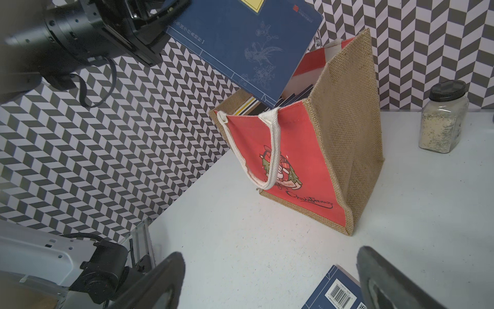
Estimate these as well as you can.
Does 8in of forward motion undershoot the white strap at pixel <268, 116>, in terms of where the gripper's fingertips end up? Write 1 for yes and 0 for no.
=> 0
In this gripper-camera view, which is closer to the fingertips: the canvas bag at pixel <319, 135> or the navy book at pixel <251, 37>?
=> the canvas bag
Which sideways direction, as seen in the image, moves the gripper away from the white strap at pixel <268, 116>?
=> left
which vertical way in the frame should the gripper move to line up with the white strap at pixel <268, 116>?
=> up
